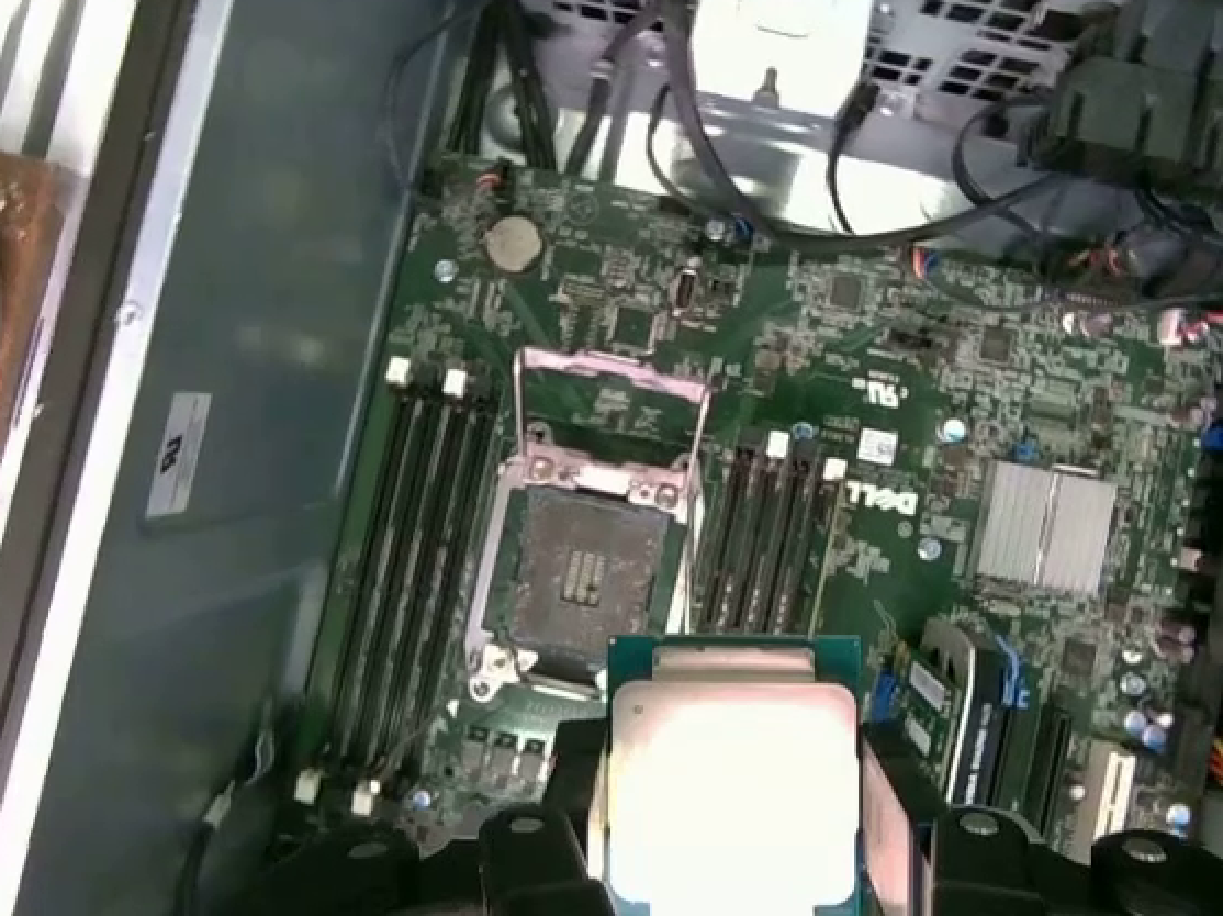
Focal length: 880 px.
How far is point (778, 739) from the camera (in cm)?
14.8
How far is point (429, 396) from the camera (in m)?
0.311
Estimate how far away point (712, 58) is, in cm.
24.2
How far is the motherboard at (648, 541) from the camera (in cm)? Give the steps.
Real span ≈ 30.8 cm
Endpoints: (352, 482), (1192, 650)
Span in pixels = √((1192 − 352)² + (650 − 482)²) = 857 px
Depth = focal length × real span ÷ span in pixels = 880 × 30.8 ÷ 857 = 31.6 cm
